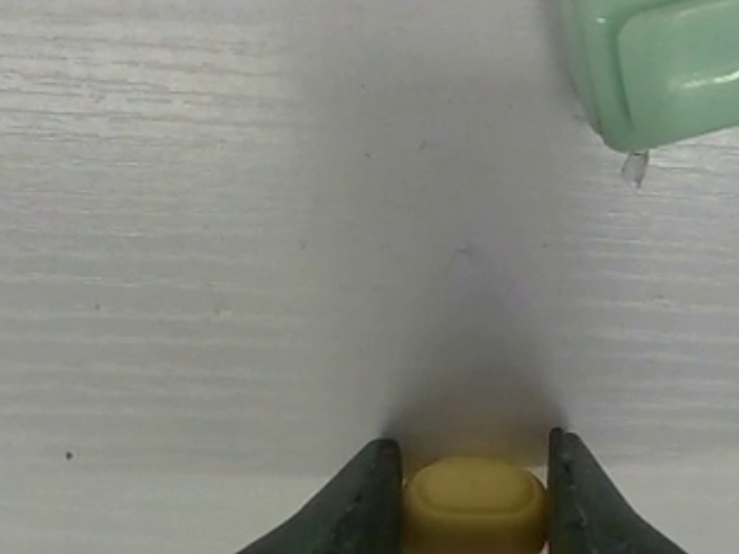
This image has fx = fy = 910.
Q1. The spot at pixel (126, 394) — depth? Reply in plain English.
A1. From the viewpoint of this photo, the spot at pixel (126, 394) is 145 millimetres away.

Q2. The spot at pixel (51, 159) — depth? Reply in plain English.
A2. From the viewpoint of this photo, the spot at pixel (51, 159) is 124 millimetres away.

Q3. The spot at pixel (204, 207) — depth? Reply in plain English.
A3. From the viewpoint of this photo, the spot at pixel (204, 207) is 127 millimetres away.

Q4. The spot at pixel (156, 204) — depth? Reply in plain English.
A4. From the viewpoint of this photo, the spot at pixel (156, 204) is 127 millimetres away.

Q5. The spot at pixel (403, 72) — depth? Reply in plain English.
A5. From the viewpoint of this photo, the spot at pixel (403, 72) is 115 millimetres away.

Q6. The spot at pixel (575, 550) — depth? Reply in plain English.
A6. From the viewpoint of this photo, the spot at pixel (575, 550) is 92 millimetres away.

